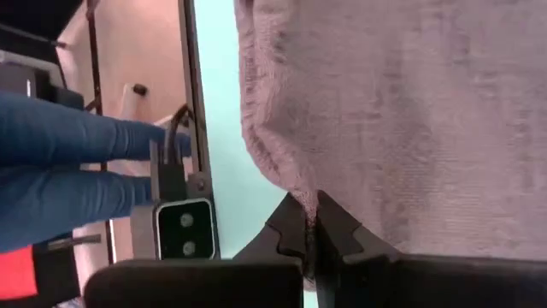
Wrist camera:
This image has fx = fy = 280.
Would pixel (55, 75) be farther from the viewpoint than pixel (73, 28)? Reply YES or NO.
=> NO
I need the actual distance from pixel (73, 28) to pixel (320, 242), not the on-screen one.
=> About 2340mm
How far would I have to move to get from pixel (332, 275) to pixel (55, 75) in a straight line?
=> About 1281mm
